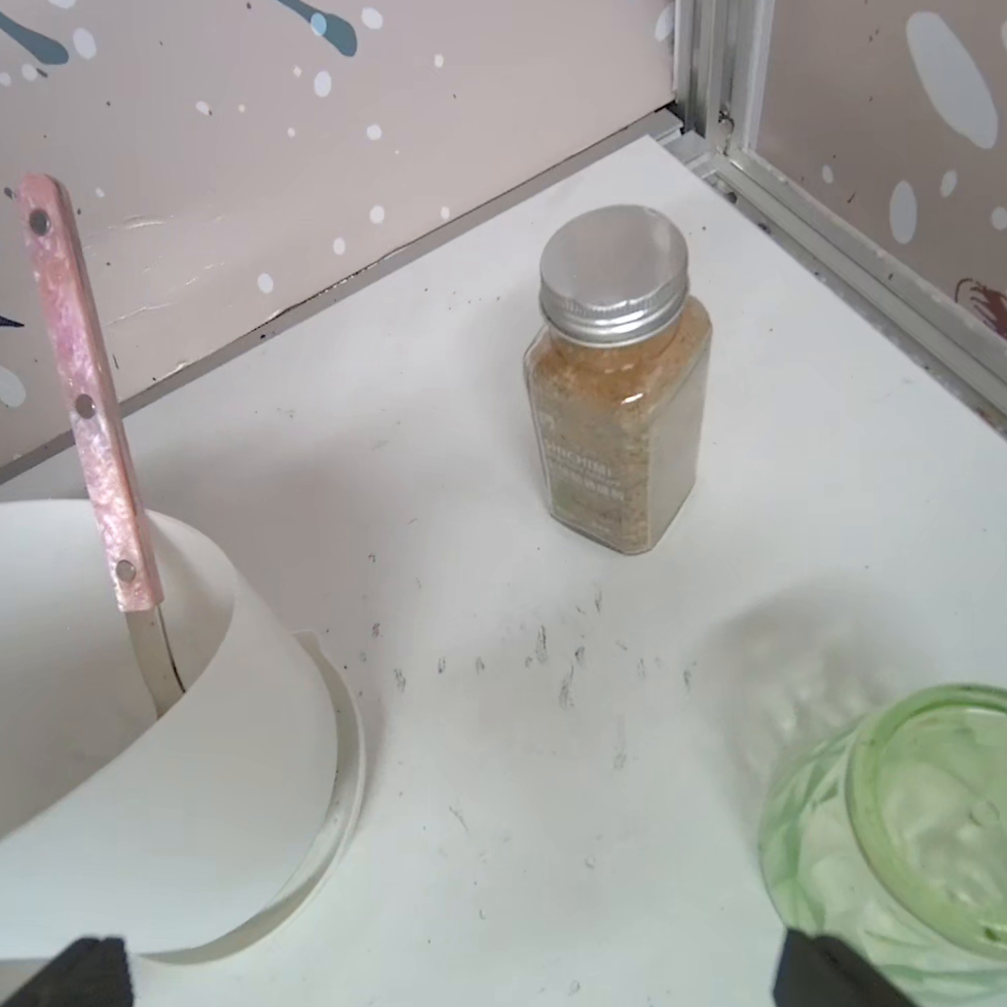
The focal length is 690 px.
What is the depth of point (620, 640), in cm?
27.1
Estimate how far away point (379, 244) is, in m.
0.445
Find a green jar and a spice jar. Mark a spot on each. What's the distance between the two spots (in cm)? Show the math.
Green jar: at (956, 824), depth ≈ 15.7 cm
Spice jar: at (613, 366), depth ≈ 21.2 cm
Offset in the image plane ≈ 13.0 cm
Depth offset = 21.2 - 15.7 = 5.5 cm
Distance = √(offset in the image plane² + depth offset²) = √(13.0² + 5.5²) = 14.1 cm
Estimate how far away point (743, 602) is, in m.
0.267
